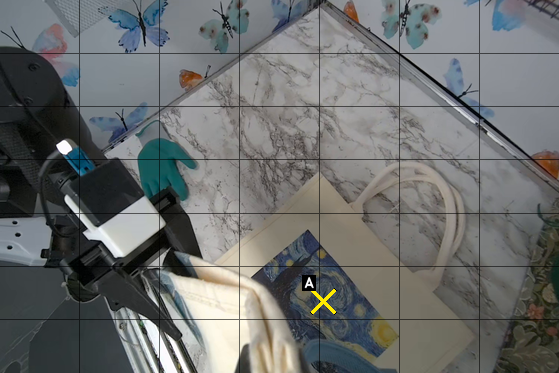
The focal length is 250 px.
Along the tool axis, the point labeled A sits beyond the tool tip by 28.2 cm.
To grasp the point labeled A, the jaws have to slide right.
